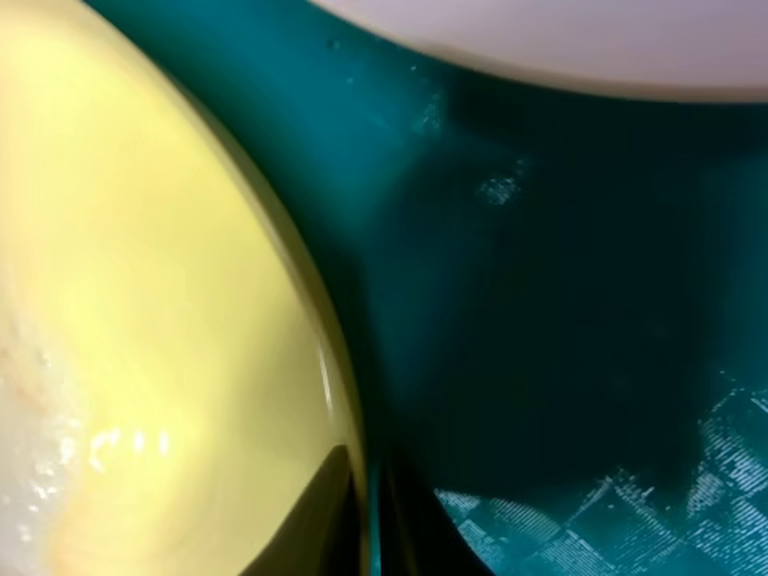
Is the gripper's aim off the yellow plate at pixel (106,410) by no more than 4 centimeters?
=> No
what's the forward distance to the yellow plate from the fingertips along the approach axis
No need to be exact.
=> 2 centimeters
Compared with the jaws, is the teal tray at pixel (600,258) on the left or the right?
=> Right
